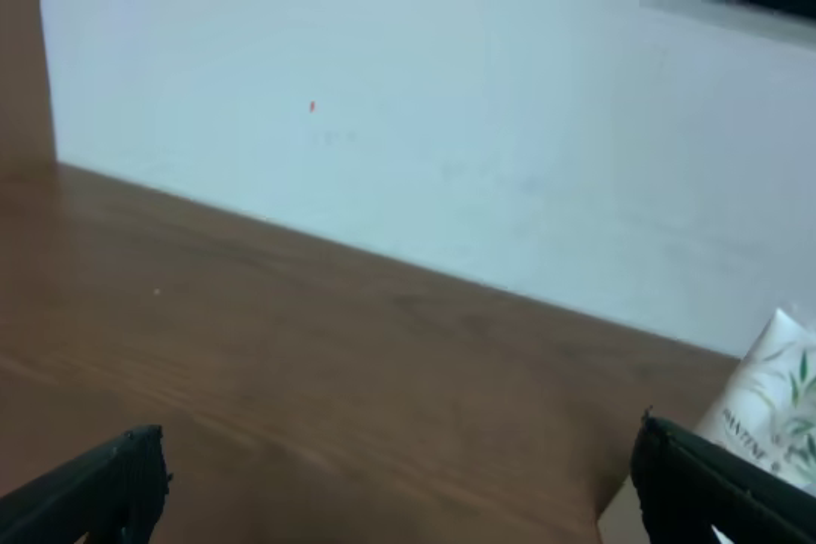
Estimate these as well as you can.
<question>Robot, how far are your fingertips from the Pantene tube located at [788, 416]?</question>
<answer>10.0 inches</answer>
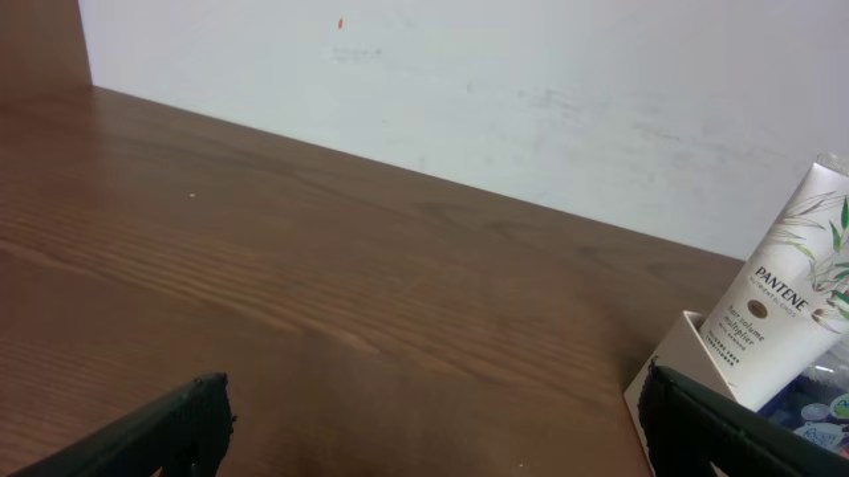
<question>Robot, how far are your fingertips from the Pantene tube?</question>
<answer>9.1 inches</answer>
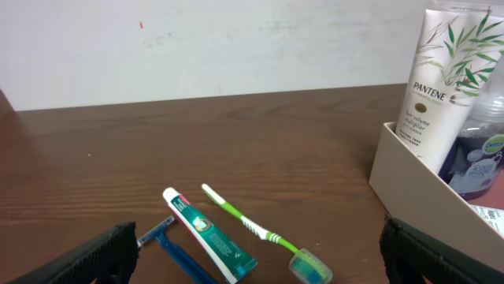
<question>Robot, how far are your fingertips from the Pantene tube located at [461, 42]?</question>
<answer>8.7 inches</answer>
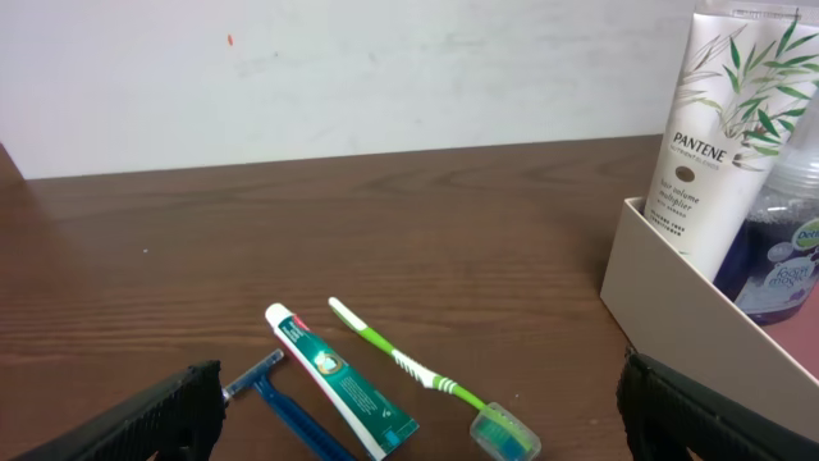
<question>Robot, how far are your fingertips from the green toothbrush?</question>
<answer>6.7 inches</answer>
